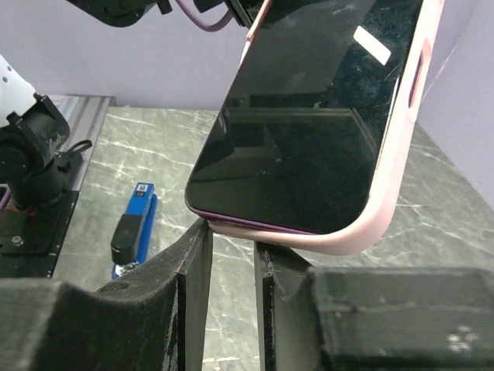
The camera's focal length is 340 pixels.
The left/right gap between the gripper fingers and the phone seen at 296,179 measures 0.02 metres right.
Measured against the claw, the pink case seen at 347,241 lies right.
